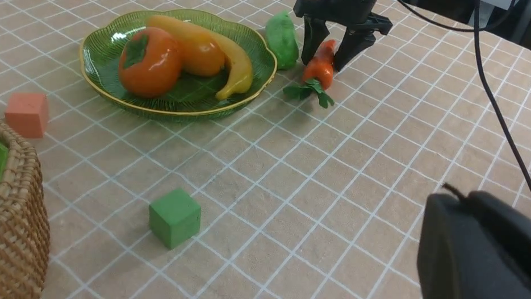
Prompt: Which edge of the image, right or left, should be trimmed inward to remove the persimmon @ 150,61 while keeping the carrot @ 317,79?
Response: left

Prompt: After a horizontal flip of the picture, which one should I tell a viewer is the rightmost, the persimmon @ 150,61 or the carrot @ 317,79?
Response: the persimmon

